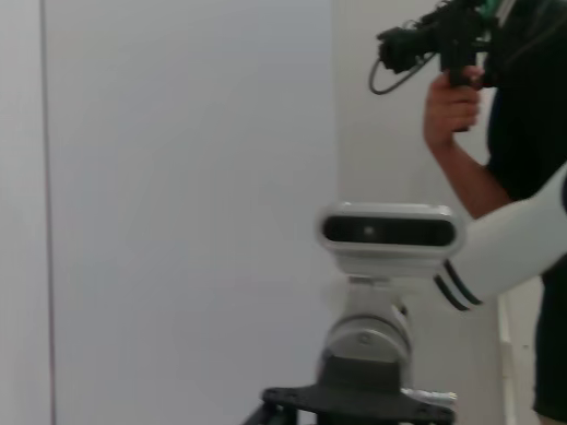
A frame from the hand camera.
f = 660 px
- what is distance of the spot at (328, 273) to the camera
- Around 822 mm.
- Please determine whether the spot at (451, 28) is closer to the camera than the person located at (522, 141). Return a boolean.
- True
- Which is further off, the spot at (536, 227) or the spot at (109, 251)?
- The spot at (109, 251), it's more distant.
